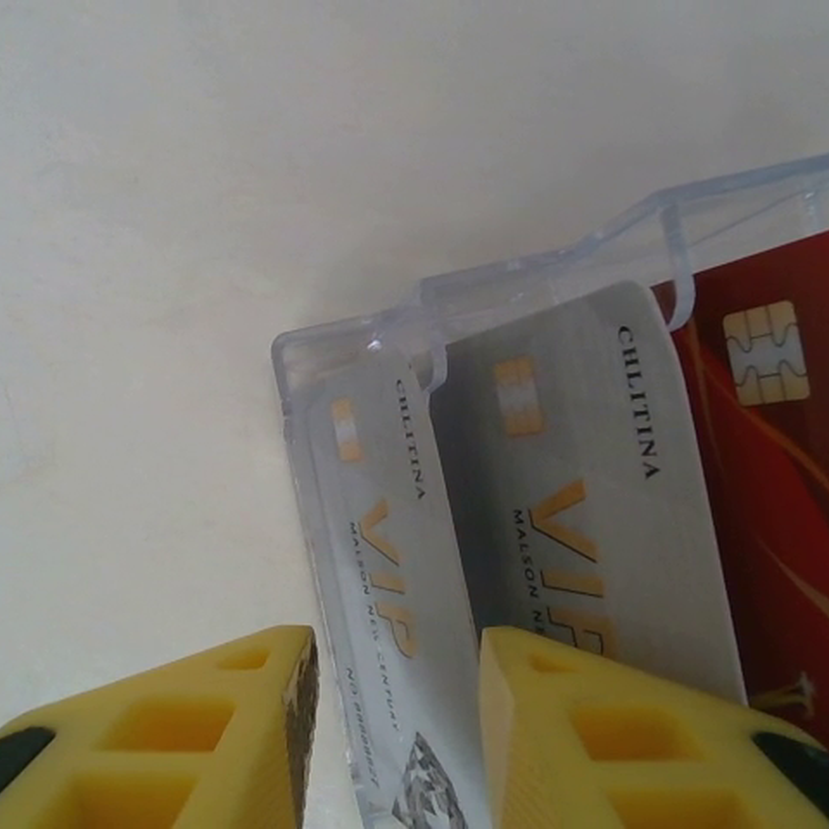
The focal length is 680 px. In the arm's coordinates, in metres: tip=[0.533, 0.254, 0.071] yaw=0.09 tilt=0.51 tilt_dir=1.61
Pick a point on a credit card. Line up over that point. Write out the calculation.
Credit card: at (558, 410)
Going straight down, the gripper lands at: (390, 583)
Error right in the image ≈ 0.020 m
Error up in the image ≈ 0.034 m
Image right, in the arm's axes = (cos(yaw), sin(yaw)) = (cos(0.09), sin(0.09)) = (0.996, 0.090)
Image up, in the arm's axes = (-sin(yaw), cos(yaw)) = (-0.090, 0.996)
Move = error right × image right + error up × image up = 0.020 × (0.996, 0.090) + 0.034 × (-0.090, 0.996) = (0.017, 0.036) m
Goal = tip + move = (0.533, 0.254) + (0.017, 0.036) = (0.550, 0.290) m
Distance to move = √(0.017² + 0.036²) = 0.040 m
Lined up before moving (within 0.02 m)? 0.040 ≥ 0.02, so no
